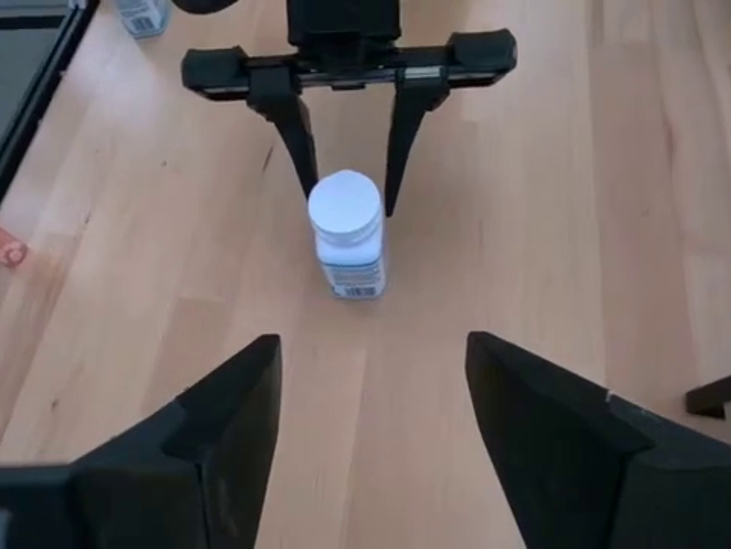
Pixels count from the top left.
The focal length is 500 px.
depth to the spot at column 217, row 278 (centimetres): 34.8
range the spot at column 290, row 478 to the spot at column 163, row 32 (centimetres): 42.5
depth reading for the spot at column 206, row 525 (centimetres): 6.0
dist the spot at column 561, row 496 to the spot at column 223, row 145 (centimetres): 38.0
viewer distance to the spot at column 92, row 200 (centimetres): 39.0
